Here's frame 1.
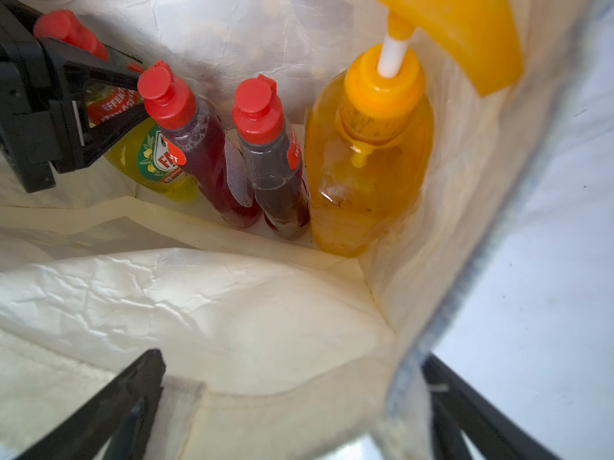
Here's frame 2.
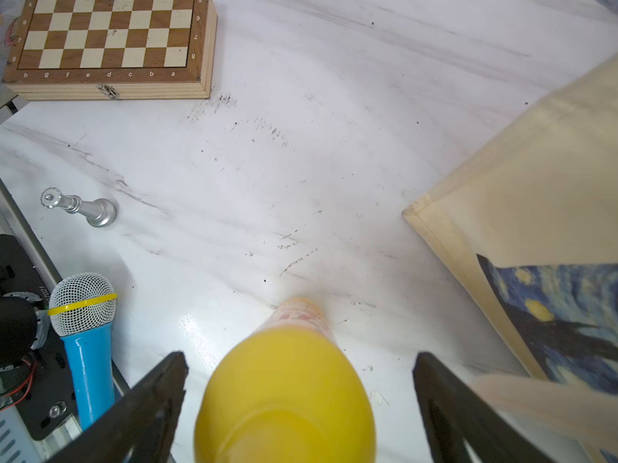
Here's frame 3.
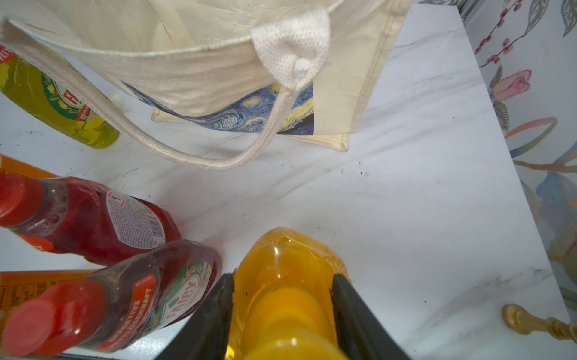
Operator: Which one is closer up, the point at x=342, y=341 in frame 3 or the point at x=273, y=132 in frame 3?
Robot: The point at x=342, y=341 in frame 3
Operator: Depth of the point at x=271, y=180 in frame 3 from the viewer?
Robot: 0.335 m
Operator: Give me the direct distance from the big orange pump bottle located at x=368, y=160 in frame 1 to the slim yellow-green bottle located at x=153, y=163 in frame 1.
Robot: 0.194 m
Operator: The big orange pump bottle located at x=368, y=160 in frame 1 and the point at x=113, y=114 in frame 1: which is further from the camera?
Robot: The point at x=113, y=114 in frame 1
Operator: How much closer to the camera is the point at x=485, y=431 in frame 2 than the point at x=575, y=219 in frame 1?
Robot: 0.259 m
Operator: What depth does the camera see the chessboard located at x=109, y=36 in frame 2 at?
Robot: 0.297 m
